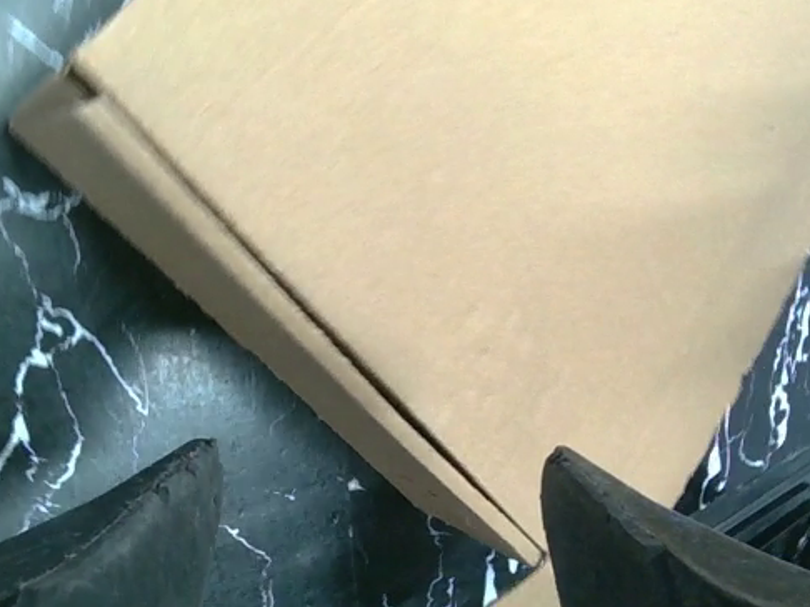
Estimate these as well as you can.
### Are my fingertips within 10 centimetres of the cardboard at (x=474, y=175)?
yes

